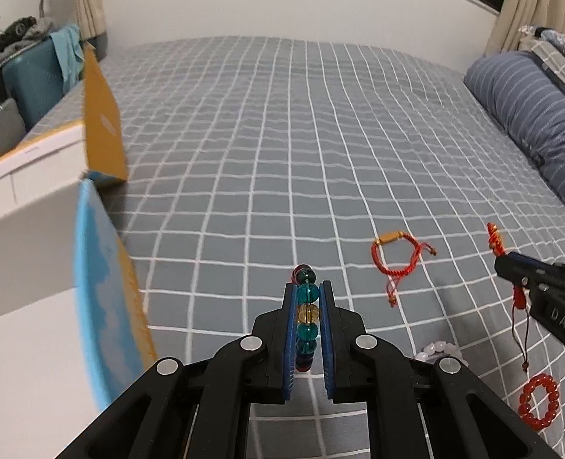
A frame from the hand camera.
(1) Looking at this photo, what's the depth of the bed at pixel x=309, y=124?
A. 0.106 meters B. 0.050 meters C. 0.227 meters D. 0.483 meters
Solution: D.
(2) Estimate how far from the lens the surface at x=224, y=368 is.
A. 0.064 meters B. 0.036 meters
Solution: A.
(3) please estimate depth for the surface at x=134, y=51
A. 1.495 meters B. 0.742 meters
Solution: B.
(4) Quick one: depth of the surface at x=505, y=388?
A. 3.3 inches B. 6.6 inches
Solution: B.
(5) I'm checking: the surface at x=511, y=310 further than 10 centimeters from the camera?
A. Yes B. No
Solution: A.
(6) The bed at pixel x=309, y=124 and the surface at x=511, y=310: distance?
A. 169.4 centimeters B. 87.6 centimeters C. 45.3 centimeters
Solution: C.
